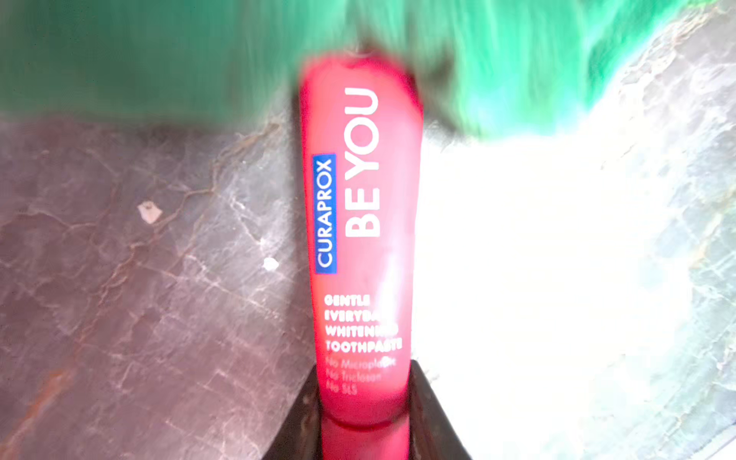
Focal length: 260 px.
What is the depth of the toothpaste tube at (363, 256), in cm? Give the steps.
Real size ≈ 3.1 cm
Endpoints: (309, 260), (413, 254)
Apparent size = √((413 - 309)² + (260 - 254)²) = 104 px
Depth = focal length × real size / apparent size = 260 × 3.1 / 104 = 7.8 cm
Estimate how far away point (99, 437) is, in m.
0.096
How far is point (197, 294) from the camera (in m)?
0.093
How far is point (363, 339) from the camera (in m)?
0.071
